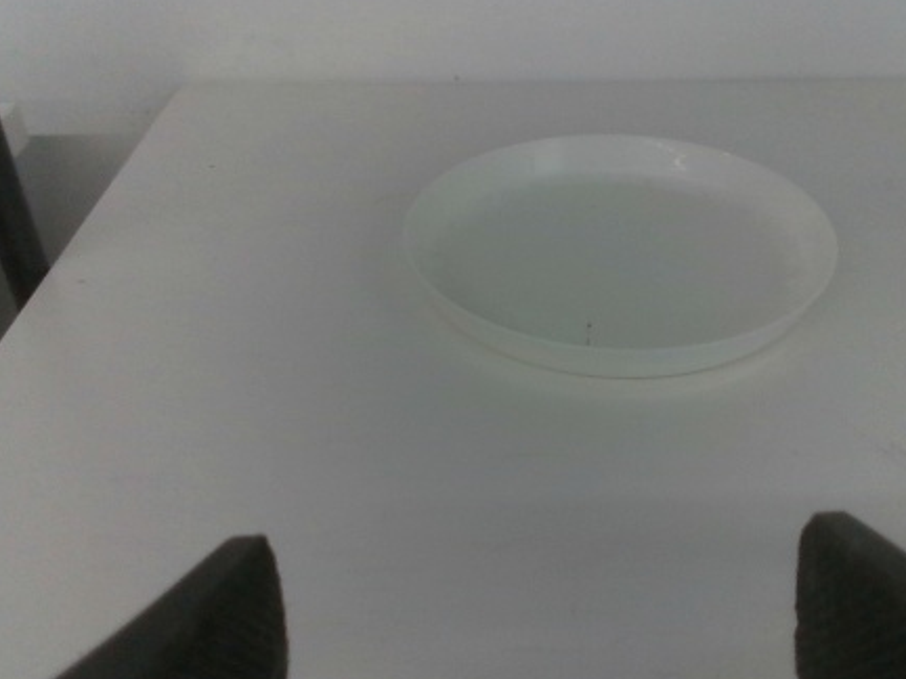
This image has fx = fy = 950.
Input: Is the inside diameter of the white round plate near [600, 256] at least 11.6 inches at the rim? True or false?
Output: False
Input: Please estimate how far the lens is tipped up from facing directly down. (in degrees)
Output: 55°
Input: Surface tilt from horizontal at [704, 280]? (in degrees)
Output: 1°
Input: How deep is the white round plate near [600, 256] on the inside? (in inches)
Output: 0.6 inches
